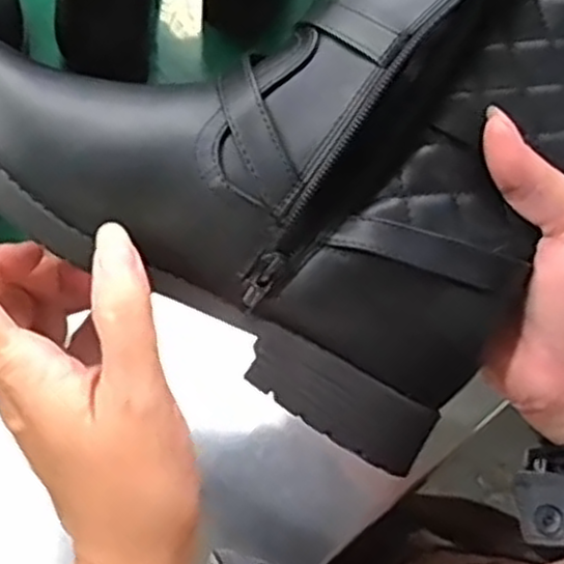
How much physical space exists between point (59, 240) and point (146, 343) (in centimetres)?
5.3

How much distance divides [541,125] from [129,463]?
21.1 cm

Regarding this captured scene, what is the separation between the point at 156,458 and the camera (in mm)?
257

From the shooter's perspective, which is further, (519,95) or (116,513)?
(519,95)

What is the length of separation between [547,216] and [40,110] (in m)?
0.199

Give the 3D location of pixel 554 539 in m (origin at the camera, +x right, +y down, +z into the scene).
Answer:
(0.102, 0.095, 0.313)

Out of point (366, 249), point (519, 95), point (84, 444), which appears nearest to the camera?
point (84, 444)

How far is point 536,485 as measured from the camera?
12.79 inches

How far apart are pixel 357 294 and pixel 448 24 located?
0.125 metres

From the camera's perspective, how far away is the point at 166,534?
0.850 ft

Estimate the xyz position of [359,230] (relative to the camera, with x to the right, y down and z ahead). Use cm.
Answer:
(2.9, -2.0, 29.3)

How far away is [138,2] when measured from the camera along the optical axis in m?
0.548

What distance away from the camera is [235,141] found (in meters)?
0.284

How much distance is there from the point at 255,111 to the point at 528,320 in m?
0.139

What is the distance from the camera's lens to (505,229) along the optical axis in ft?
1.032

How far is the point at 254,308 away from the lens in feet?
0.973

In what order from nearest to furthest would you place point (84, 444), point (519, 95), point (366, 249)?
point (84, 444), point (366, 249), point (519, 95)

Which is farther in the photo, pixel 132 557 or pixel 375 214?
pixel 375 214

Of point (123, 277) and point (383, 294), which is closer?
point (123, 277)

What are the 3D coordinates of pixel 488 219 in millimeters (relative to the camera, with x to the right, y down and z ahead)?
(82, -26, 314)

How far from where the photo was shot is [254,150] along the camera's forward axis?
28.3 cm

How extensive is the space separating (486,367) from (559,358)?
0.031 metres

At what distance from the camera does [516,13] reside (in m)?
0.329
